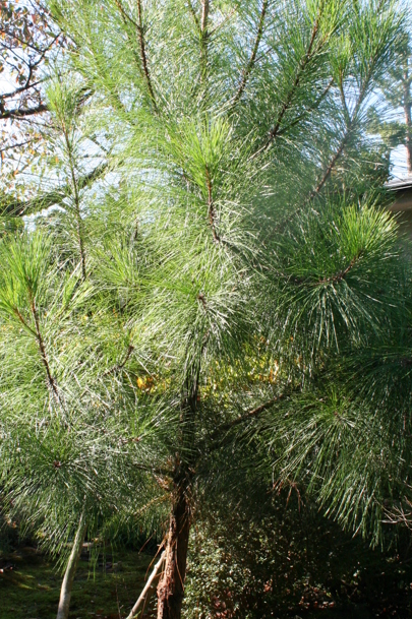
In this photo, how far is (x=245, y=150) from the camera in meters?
2.97

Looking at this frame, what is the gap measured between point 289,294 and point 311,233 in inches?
9.9

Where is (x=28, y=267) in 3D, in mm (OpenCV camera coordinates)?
(-644, -151, 2534)

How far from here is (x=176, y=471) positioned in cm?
342

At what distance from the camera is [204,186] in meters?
2.61

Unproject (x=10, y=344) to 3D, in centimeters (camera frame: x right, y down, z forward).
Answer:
(-79, 14, 280)

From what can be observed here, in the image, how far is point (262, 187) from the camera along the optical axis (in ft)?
9.65

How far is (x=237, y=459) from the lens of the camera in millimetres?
3331

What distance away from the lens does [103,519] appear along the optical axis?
3197mm

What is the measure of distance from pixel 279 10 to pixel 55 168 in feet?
4.17

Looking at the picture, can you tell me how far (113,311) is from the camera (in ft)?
10.2

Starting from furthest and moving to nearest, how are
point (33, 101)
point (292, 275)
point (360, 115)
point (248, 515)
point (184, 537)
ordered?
1. point (33, 101)
2. point (248, 515)
3. point (184, 537)
4. point (360, 115)
5. point (292, 275)

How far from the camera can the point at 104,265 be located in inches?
124

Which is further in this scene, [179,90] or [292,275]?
[179,90]

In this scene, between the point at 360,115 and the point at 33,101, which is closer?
the point at 360,115

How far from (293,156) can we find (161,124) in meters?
0.61

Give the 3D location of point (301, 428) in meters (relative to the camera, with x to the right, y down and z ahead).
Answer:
(0.39, 0.48, 2.81)

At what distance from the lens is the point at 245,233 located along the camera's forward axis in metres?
2.73

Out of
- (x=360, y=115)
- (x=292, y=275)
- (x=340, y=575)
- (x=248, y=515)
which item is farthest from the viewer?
(x=340, y=575)

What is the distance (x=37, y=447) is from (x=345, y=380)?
1.26 metres

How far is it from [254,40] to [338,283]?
1339 millimetres

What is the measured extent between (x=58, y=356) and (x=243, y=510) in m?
1.88

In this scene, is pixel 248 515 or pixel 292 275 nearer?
pixel 292 275
